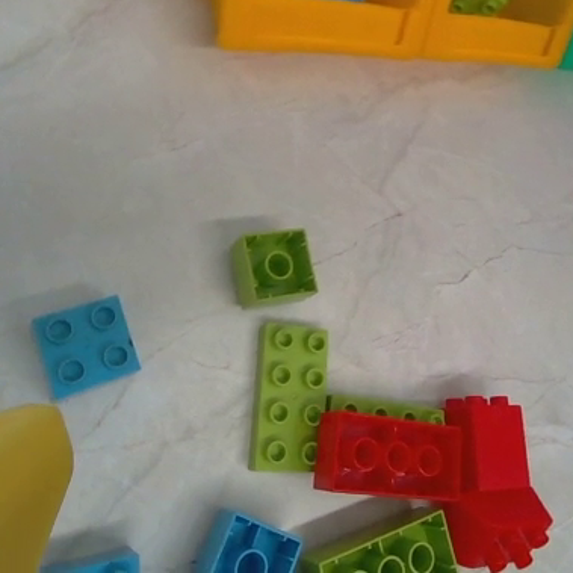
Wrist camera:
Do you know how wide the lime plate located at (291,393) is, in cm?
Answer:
3.3 cm
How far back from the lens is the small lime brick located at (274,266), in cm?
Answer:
27.9 cm
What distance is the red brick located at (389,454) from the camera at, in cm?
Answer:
26.0 cm
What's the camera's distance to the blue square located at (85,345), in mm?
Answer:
224 mm
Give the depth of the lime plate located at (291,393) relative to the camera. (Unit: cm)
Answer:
26.5 cm
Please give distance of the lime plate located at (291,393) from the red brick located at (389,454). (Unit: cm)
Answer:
5.1 cm
